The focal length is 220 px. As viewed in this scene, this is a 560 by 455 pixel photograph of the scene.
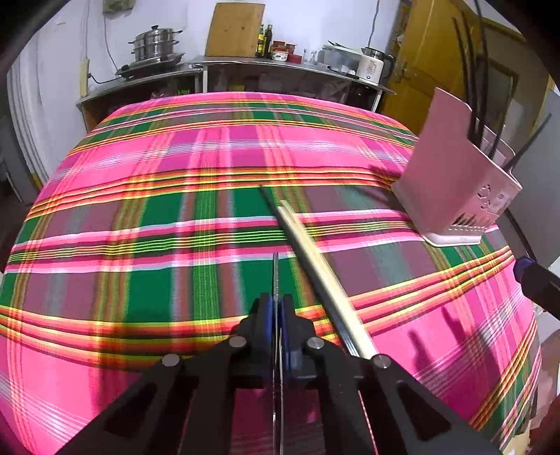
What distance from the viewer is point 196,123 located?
264 mm

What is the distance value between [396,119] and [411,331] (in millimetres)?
1656

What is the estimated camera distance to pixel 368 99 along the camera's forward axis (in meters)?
1.12

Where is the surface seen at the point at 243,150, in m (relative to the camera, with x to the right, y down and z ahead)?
(-0.039, -0.106, 0.224)

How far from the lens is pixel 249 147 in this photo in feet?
0.75

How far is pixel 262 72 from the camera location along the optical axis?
1067mm

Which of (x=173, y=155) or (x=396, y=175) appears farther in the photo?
(x=396, y=175)

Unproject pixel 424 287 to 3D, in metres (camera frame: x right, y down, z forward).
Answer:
(0.124, 0.036, 0.149)

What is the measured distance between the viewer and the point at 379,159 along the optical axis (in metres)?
0.27

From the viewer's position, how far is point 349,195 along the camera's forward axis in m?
0.20

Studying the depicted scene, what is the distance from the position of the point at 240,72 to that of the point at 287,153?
1.29m

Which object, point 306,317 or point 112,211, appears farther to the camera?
point 112,211

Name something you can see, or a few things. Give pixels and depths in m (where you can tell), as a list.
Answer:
- thin metal chopstick (275, 277): 0.136 m
- dark chopstick (294, 240): 0.157 m
- steel counter (267, 61)
- plaid tablecloth (158, 217): 0.154 m
- yellow door (431, 60)

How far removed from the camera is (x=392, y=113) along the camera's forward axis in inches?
45.68

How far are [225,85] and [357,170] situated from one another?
4.345 feet

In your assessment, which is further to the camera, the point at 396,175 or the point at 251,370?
the point at 396,175

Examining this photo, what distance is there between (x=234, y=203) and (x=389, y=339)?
0.515 ft

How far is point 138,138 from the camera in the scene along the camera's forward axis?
0.753 ft
